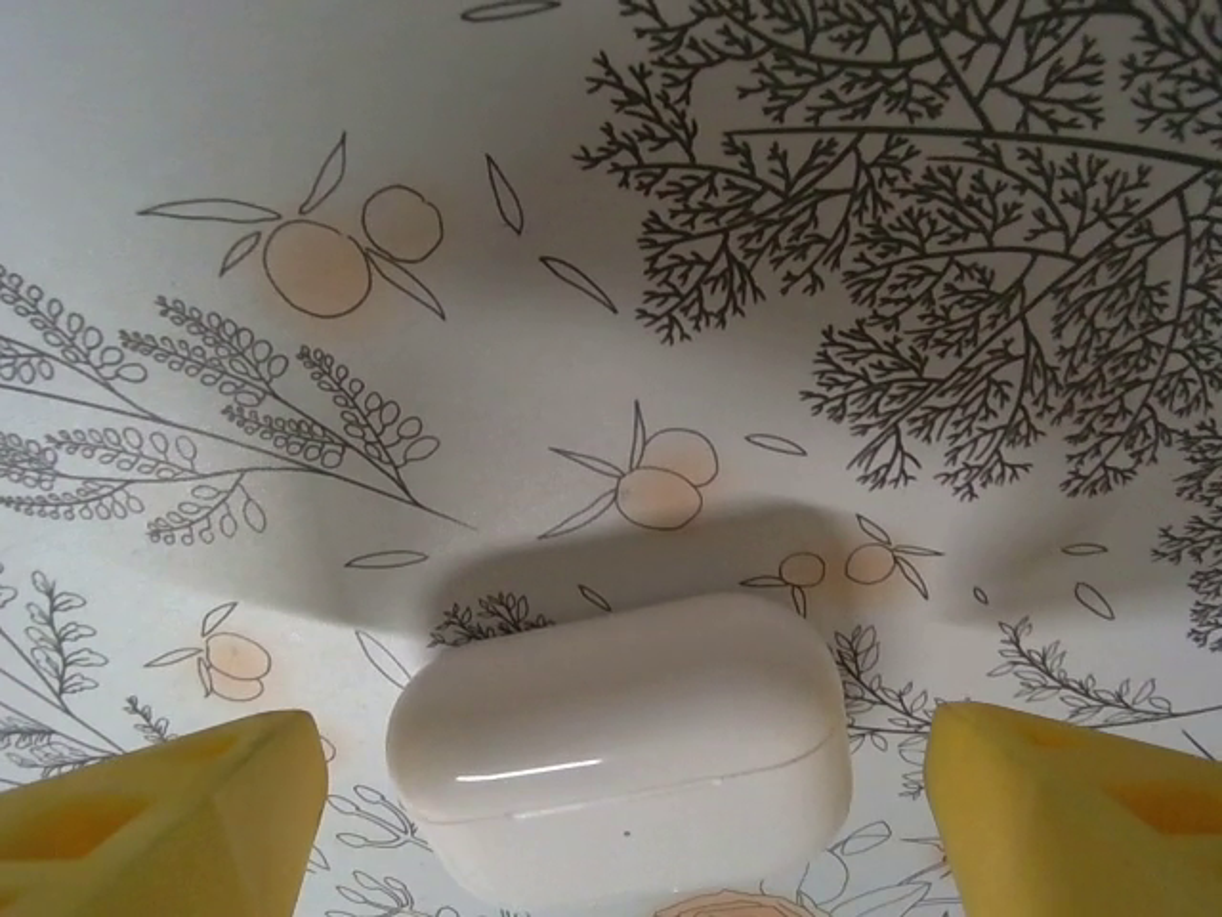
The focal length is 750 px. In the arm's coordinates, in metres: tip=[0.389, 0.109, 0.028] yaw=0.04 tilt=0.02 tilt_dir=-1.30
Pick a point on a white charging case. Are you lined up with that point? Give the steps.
White charging case: pixel (655, 749)
Where the gripper would land: (626, 742)
Offset right in the image ~ 0.003 m
Offset up in the image ~ 0.003 m
Image right, in the arm's axes = (cos(yaw), sin(yaw)) = (cos(0.04), sin(0.04)) = (0.999, 0.040)
Image up, in the arm's axes = (-sin(yaw), cos(yaw)) = (-0.040, 0.999)
Move = offset right * image right + offset up * image up = 0.003 * (0.999, 0.040) + 0.003 * (-0.040, 0.999) = (0.003, 0.003) m
Target = tip + move = (0.389, 0.109) + (0.003, 0.003) = (0.392, 0.112) m
Distance to move = sqrt(0.003**2 + 0.003**2) = 0.004 m
Lined up (within 0.02 m)? 0.004 < 0.02, so yes
